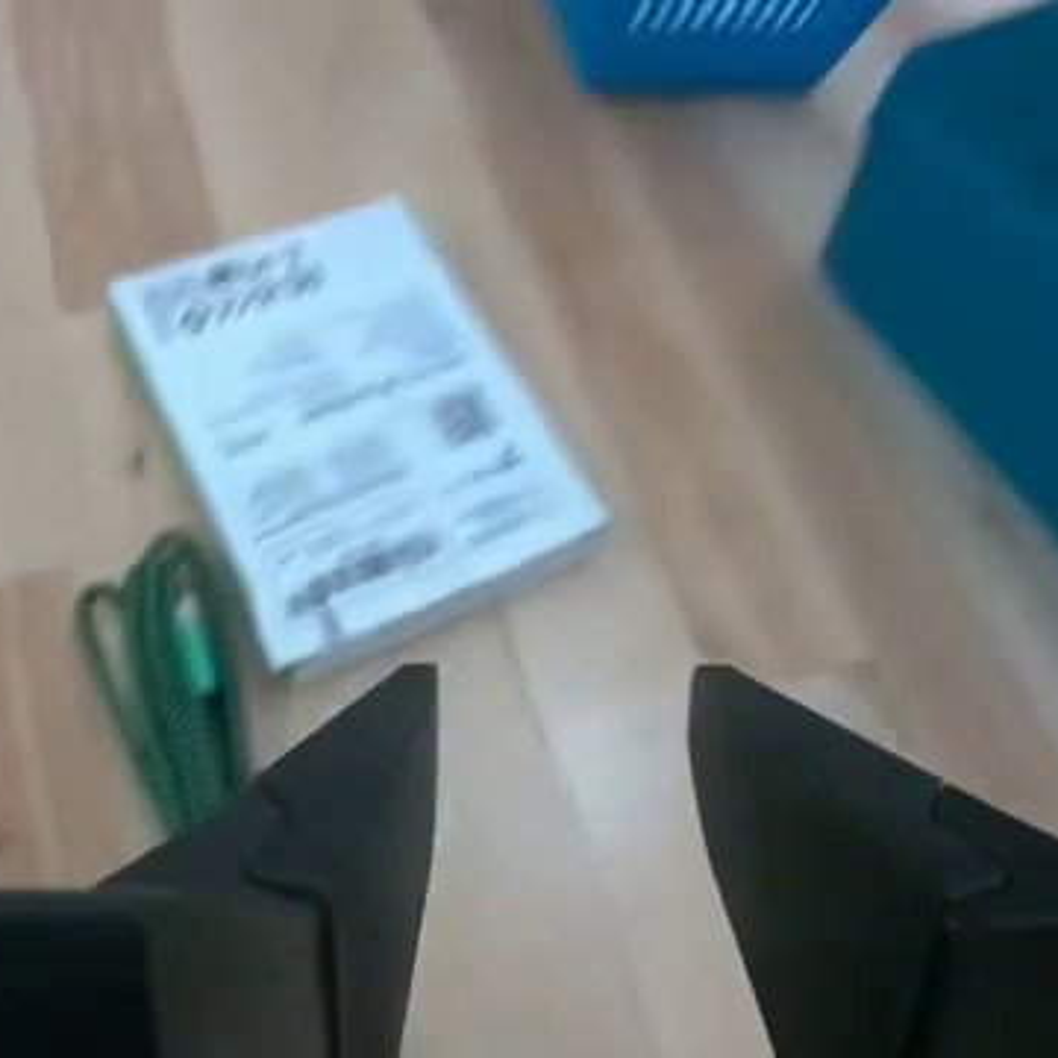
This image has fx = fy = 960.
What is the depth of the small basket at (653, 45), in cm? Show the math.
True span ≈ 9.4 cm
Edge pixels: (571, 47), (847, 47)
Span in the image = 847 − 571 = 276 px
Distance = focal length × true span ÷ span in the image = 960 × 9.4 ÷ 276 = 32.7 cm
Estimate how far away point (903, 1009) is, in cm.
6.4
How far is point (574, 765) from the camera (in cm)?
22.0
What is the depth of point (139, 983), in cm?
3.6
